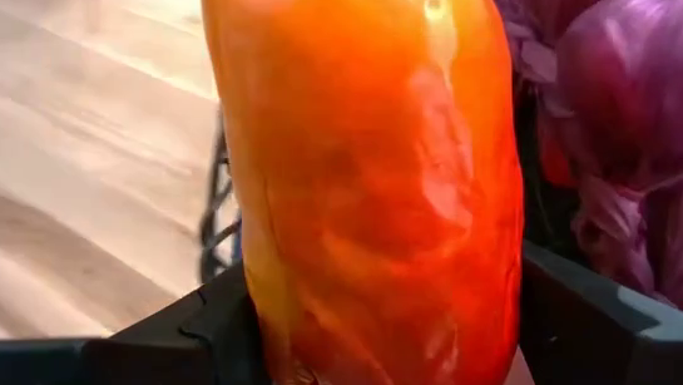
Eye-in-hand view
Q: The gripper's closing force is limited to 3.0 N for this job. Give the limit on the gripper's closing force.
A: 3.0 N
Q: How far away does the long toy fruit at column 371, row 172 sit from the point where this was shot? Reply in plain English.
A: Its depth is about 6.1 cm.
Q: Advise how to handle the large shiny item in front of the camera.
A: Hold it with a gentle, even grip so that it is neither crushed nor dropped.
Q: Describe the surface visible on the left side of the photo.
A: It is a pale surface with a wood-grain look.
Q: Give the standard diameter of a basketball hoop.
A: About 46 cm (18 inches)
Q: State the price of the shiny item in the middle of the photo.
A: Can't tell from the photo.
